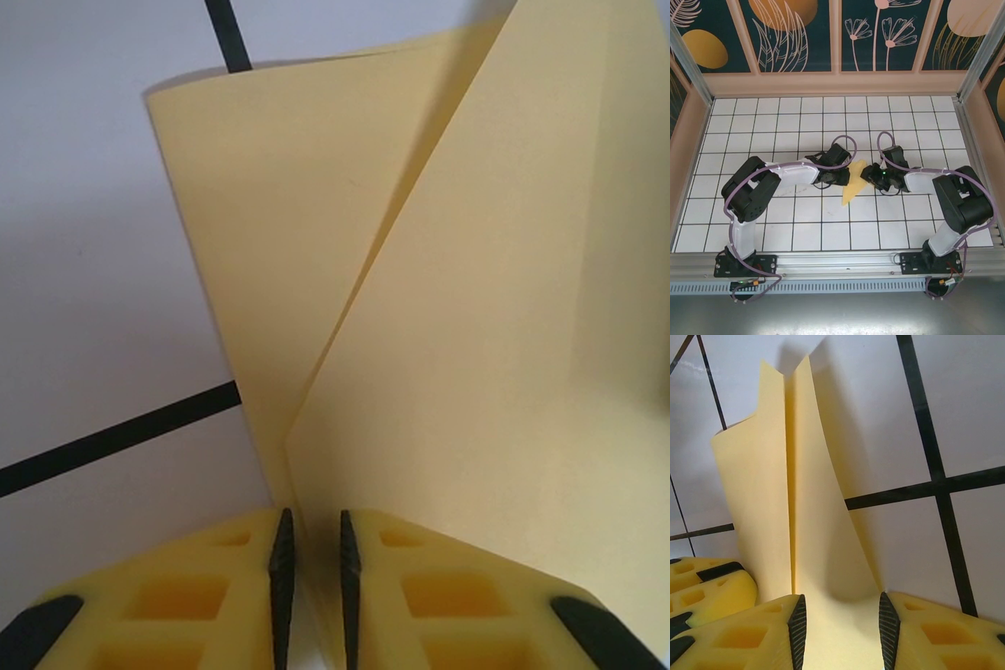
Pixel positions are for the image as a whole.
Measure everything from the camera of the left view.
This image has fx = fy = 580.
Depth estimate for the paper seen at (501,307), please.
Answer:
10 cm
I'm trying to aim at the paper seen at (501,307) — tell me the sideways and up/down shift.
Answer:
3 cm to the right and 3 cm up
